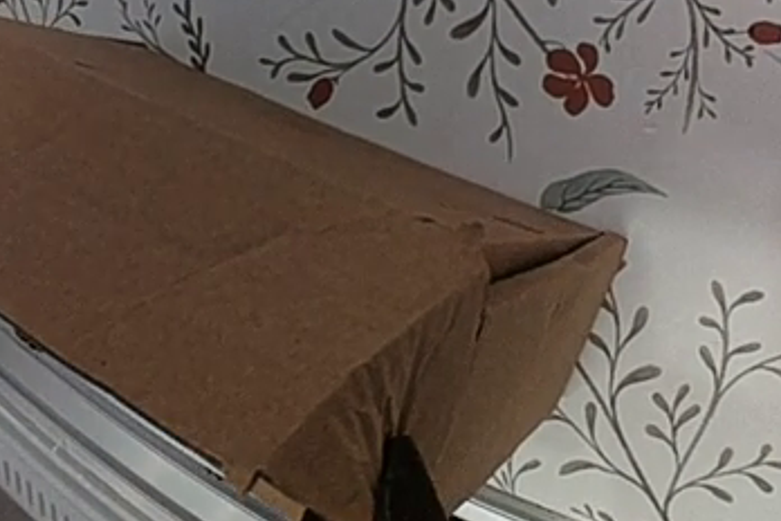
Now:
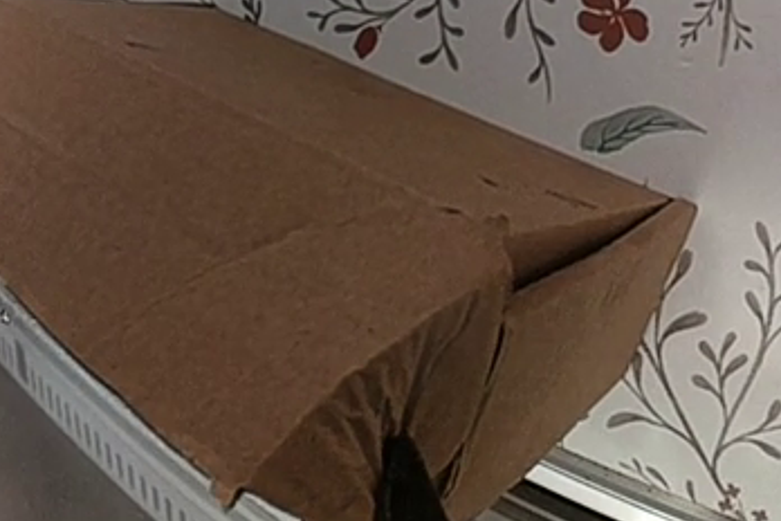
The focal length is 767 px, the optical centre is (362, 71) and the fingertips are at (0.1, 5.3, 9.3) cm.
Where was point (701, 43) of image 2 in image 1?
[665, 111]
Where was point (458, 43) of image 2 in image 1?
[418, 99]
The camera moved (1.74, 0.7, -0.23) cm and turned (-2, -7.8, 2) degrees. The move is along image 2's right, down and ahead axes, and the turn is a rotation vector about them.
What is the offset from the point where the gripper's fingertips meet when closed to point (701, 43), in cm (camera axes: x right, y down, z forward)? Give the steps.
In image 1: (665, 111)
Lens distortion: large, but it has little effect on this depth
Without the rotation = (665, 111) rotated by (2, 7.8, -2) degrees = (794, 73)
Shift in x = 794 - 701 = 93 px
Pixels from centre = 794 - 362 = 432 px
Depth = (focal length * move right - pixels from centre * move ahead) / shift = (767 * 1.74 - 432 * (-0.23)) / 93 = (1334.58 - (-99.36)) / 93 = 1433.94 / 93 = 15.4 cm
Right of the camera ~ 7.3 cm
Down from the camera ~ -0.6 cm
From the fingertips = (right, down, depth) - fingertips = (7.3, -0.6, 15.4) - (0.1, 5.3, 9.3) = (7.2, -5.9, 6.1) cm
Would the fingertips close on that exact spot? no
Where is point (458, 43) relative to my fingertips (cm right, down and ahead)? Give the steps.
In image 1: (418, 99)
Lens distortion: small
Without the rotation = (418, 99) rotated by (2, 7.8, -2) degrees = (525, 69)
Shift in x = 525 - 458 = 67 px
Pixels from centre = 525 - 362 = 163 px
Depth = (focal length * move right - pixels from centre * move ahead) / shift = (767 * 1.74 - 163 * (-0.23)) / 67 = (1334.58 - (-37.49)) / 67 = 1372.07 / 67 = 20.5 cm
Right of the camera = (x - centre x) * depth / focal length = (458 - 362) * 20.5 / 767 = 2.6 cm
Down from the camera = (y - centre y) * depth / focal length = (43 - 71) * 20.5 / 767 = -0.7 cm
From the fingertips = (right, down, depth) - fingertips = (2.6, -0.7, 20.5) - (0.1, 5.3, 9.3) = (2.5, -6.0, 11.2) cm
Would the fingertips close on that exact spot? no
